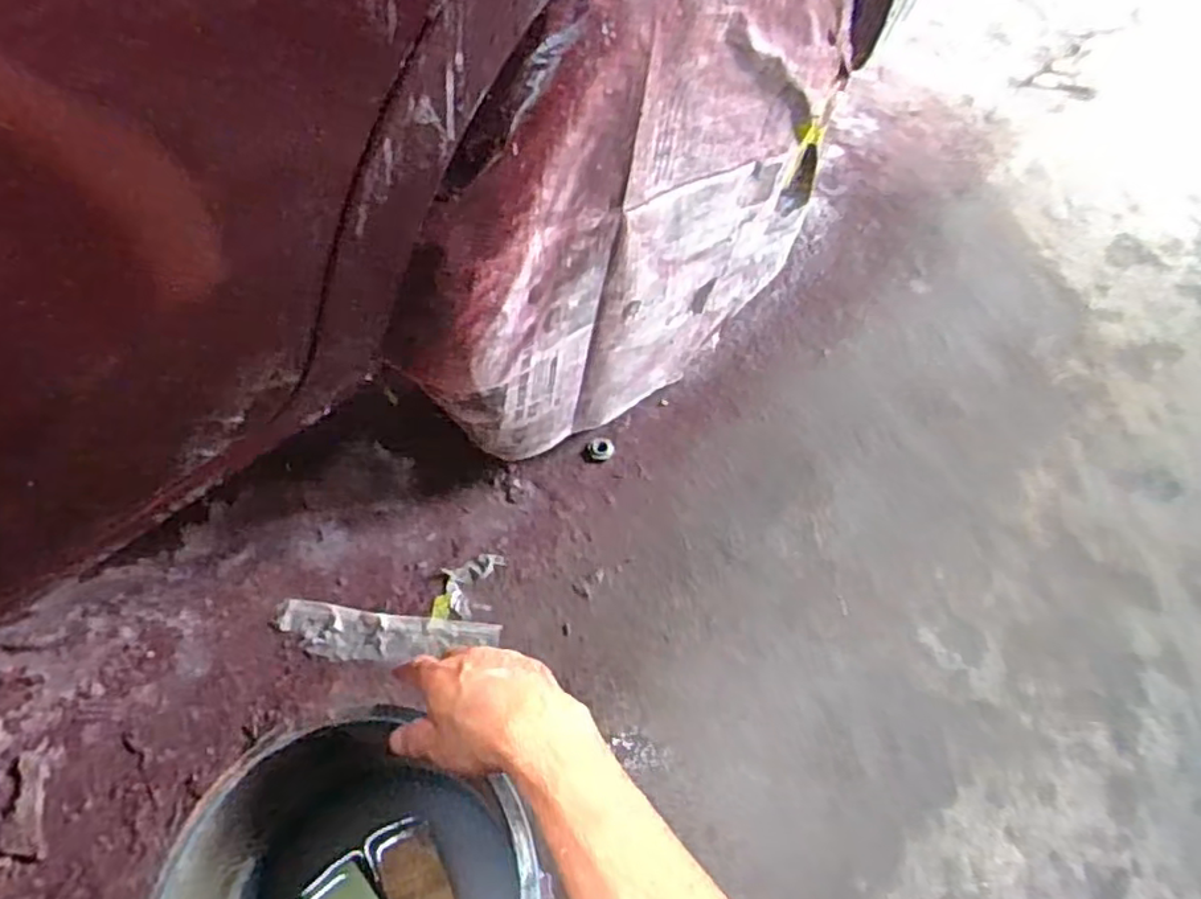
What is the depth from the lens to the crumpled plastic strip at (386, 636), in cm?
90.0
